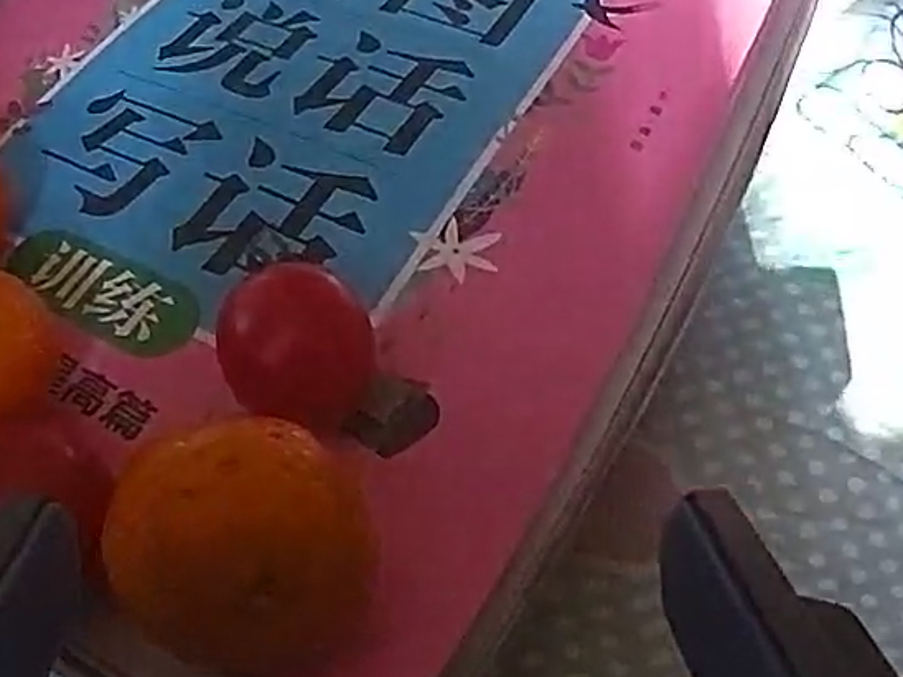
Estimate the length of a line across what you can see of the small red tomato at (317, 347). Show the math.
Physical size ~ 2.9 cm
Opposite edges: (218, 319), (377, 365)
Size in pixels = sqrt((377 - 218)**2 + (365 - 319)**2) = 166 px
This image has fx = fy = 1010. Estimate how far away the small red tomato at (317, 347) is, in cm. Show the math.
Depth = focal length * physical size / size in pixels = 1010 * 2.9 / 166 = 17.6 cm
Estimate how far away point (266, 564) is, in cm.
13.7
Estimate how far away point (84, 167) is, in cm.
23.5
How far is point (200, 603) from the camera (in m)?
0.14
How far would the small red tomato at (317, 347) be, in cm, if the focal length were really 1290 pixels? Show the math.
Depth = focal length * physical size / size in pixels = 1290 * 2.9 / 166 = 22.5 cm
